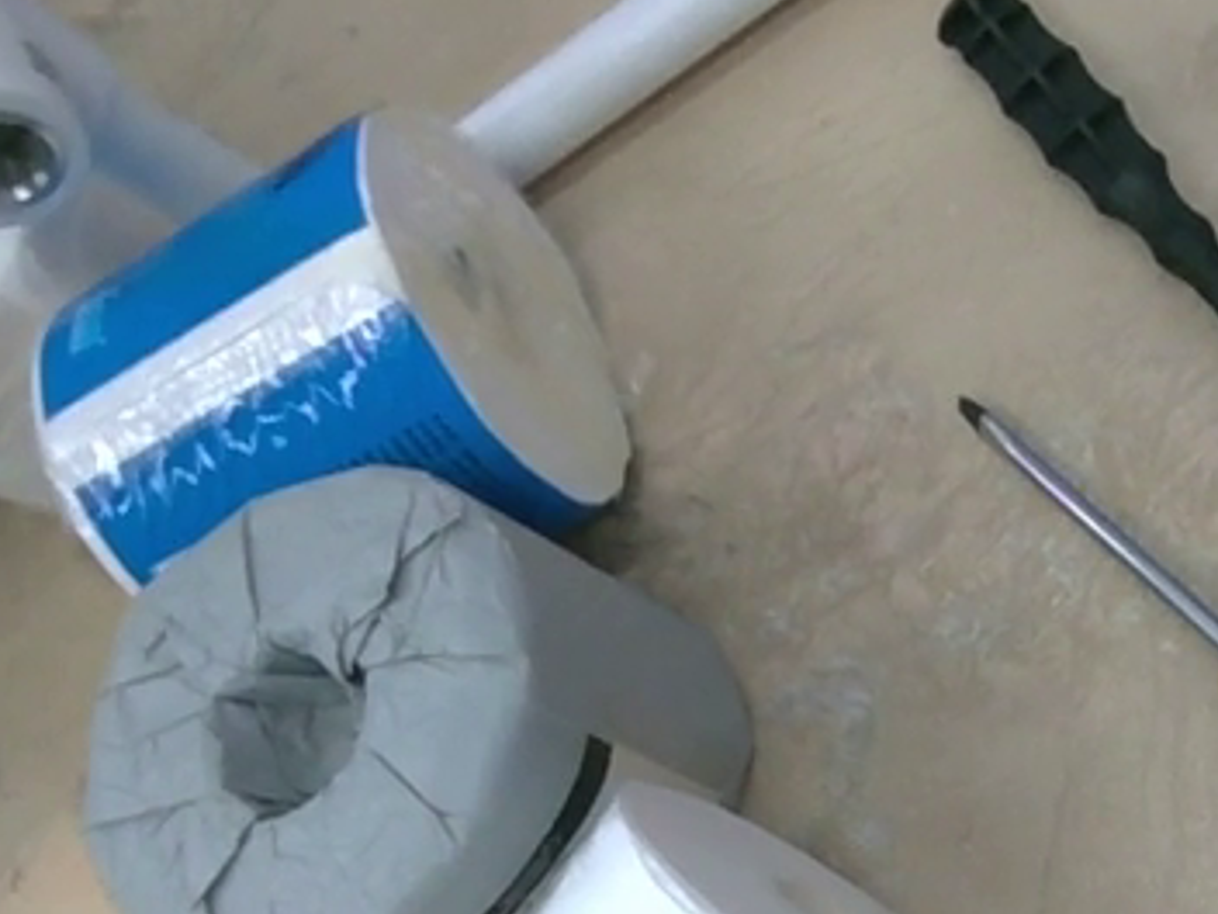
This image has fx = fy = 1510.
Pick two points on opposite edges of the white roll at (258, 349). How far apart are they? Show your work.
Physical span ≈ 13.6 cm
Edge pixels: (35, 379), (588, 307)
Apparent span = √((588 − 35)² + (379 − 307)²) = 558 px
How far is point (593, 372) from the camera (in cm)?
40.1
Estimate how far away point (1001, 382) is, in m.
0.375
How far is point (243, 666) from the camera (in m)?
0.303
